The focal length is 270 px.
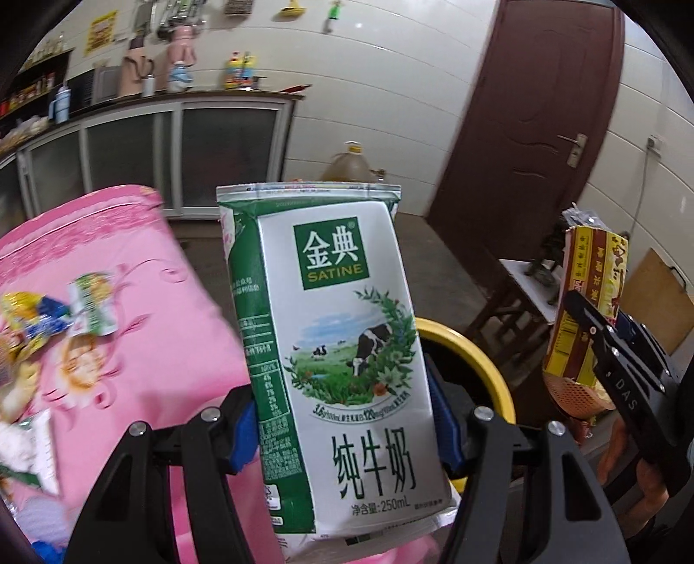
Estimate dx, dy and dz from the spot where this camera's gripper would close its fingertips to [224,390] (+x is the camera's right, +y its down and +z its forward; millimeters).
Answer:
(-101, 44, 66)

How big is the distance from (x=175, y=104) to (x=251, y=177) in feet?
1.721

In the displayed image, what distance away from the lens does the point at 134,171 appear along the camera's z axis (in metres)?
0.860

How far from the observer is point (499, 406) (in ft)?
1.021

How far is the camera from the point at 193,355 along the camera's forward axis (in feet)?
0.691

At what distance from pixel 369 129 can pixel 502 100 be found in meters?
0.912

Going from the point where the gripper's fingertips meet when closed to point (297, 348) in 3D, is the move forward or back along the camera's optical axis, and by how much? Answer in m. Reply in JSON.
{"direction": "back", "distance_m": 0.040}

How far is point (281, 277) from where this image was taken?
95mm

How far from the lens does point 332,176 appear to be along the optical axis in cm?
157.6

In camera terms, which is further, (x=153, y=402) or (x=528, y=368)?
(x=528, y=368)

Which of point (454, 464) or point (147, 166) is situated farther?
point (147, 166)

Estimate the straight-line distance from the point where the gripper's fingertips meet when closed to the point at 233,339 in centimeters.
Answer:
17.9

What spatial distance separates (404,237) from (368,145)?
2.207 feet

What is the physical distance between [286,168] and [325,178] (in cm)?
27.2

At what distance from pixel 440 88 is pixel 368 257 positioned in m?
1.974

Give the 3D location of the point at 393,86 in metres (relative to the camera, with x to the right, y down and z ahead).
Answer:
(0.299, -1.343, 1.304)

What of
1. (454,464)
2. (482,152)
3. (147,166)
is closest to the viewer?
(454,464)

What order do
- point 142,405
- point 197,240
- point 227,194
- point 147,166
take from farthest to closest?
point 197,240 → point 147,166 → point 142,405 → point 227,194

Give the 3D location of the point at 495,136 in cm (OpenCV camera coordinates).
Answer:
(91.5, -97.3, 123.5)

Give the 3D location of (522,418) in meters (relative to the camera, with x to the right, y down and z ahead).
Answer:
(0.637, 0.447, 0.735)

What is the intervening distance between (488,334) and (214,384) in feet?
4.072

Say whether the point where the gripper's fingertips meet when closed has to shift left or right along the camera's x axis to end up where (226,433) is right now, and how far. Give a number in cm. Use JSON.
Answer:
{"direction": "left", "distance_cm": 3.6}

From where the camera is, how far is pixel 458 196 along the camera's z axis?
5.423 ft

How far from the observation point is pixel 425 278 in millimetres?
1377

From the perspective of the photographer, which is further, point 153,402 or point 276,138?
point 276,138

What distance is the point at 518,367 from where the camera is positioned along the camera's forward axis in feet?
3.363

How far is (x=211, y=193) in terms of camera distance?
1091mm
